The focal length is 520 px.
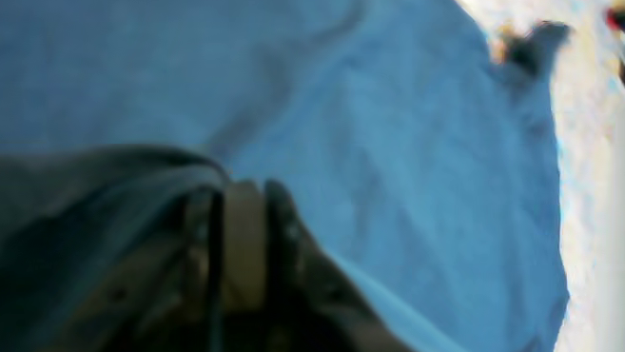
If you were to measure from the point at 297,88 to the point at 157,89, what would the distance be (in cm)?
9.4

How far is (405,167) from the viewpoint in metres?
0.38

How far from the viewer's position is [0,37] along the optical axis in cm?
17.8

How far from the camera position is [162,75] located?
230mm

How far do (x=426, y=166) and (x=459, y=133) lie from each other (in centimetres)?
6.3

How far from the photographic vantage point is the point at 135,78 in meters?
0.22

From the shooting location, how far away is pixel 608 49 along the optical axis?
2.789 feet

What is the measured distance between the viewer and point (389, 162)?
36.6 cm

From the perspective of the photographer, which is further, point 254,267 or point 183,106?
point 183,106

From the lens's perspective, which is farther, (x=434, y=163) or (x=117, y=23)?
(x=434, y=163)

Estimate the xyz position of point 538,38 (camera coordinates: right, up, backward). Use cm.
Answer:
(22.3, 13.4, -57.9)

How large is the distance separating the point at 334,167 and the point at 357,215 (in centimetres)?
3.6

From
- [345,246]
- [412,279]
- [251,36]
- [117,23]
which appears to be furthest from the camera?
[412,279]

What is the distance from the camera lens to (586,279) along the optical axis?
74.2cm

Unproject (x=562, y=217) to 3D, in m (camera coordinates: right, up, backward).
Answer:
(0.297, -0.053, -0.669)

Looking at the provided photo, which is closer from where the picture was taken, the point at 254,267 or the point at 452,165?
the point at 254,267

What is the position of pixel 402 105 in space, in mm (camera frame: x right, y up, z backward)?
(61, 48, -384)

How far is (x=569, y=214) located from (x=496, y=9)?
0.29 m

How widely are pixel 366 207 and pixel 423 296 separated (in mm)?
96

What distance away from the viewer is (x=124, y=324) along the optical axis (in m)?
0.07

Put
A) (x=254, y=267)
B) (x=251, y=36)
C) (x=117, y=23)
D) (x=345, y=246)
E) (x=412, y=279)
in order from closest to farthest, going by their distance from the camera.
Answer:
1. (x=254, y=267)
2. (x=117, y=23)
3. (x=251, y=36)
4. (x=345, y=246)
5. (x=412, y=279)

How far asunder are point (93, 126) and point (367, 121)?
0.630ft

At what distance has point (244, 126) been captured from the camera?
10.48 inches
